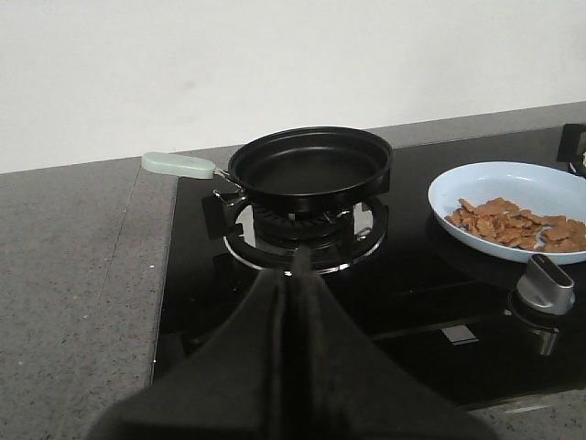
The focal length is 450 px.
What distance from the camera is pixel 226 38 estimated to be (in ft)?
2.115

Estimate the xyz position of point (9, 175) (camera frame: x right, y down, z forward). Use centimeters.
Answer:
(-42.6, -3.6, 68.0)

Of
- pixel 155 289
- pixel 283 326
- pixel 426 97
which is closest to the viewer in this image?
pixel 283 326

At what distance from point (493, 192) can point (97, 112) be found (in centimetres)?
55.2

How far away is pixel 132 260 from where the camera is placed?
0.473m

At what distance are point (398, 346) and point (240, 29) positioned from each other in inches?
19.16

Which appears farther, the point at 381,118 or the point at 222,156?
the point at 381,118

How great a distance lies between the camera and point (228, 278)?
0.433 meters

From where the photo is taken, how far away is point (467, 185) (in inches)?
20.92

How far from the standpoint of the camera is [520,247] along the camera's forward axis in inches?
16.83

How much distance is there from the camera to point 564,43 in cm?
74.1

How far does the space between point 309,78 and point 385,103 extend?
0.139 m

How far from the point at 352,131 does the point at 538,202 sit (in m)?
0.220

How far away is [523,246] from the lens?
42.7 cm

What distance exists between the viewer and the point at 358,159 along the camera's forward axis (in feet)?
1.603

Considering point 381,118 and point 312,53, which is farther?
point 381,118

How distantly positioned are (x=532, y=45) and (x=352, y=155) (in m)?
0.445

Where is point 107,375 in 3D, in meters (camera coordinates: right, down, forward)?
(-0.143, 0.134, 0.347)

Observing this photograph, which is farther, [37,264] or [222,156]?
[222,156]

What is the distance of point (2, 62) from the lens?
1.994ft

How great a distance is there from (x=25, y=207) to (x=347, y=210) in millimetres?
431

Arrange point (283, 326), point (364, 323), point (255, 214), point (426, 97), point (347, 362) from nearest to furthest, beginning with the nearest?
point (347, 362) < point (283, 326) < point (364, 323) < point (255, 214) < point (426, 97)

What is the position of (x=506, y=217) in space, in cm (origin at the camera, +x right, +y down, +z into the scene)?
(21.8, 1.8, 46.3)
